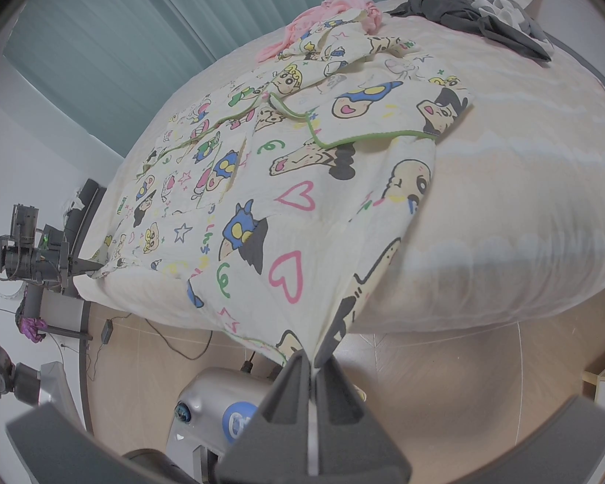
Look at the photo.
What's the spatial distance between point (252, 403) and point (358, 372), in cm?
It's about 29.3 centimeters.
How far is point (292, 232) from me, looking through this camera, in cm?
I'd estimate 10.4 centimeters.
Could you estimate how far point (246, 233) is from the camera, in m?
I'd estimate 0.122 meters.
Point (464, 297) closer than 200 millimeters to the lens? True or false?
true
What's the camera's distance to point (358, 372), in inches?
It's 16.4 inches away.
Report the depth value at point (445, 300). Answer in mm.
98 millimeters.
